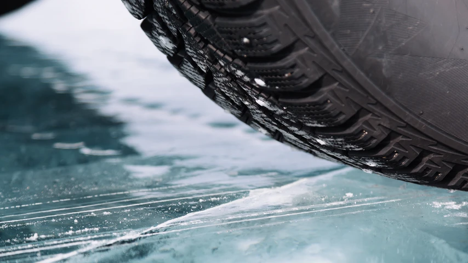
| the tread block at (x=160, y=34) distance from viewpoint | 49 cm |
| pixel (x=285, y=15) z-depth | 39 cm |
| pixel (x=242, y=34) depth value | 39 cm |
| direct distance pixel (x=356, y=69)–the tread block at (x=160, y=34) | 15 cm |
